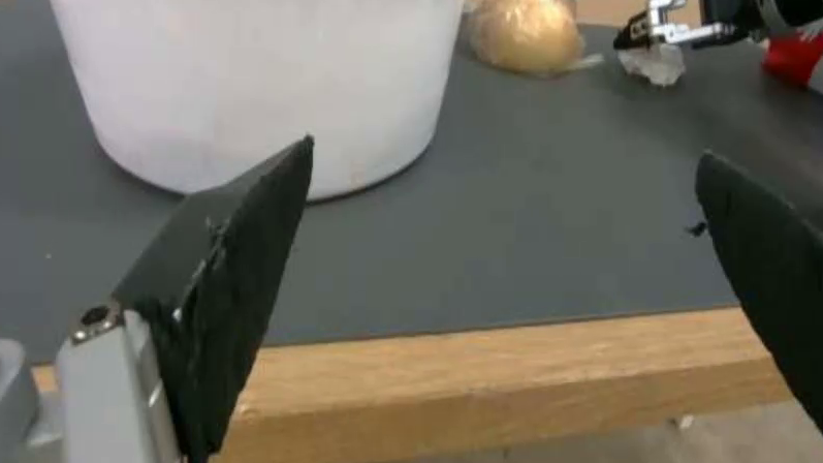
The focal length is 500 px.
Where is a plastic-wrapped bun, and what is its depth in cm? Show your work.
Position in the image: (525, 29)
Endpoints: (470, 35), (575, 16)
Apparent size = √((575 - 470)² + (35 - 16)²) = 107 px
Physical size ≈ 9.0 cm
Depth = focal length · physical size / apparent size = 500 · 9.0 / 107 = 42.1 cm
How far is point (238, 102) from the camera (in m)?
0.23
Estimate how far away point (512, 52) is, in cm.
41.8
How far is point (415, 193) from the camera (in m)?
0.29
